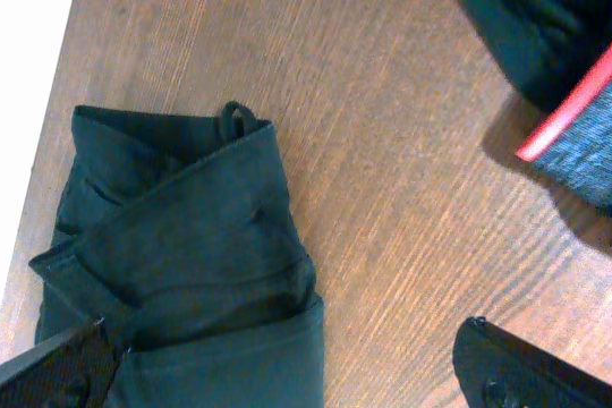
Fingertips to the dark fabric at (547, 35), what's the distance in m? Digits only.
0.191
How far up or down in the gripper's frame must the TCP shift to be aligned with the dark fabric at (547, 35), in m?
0.072 up
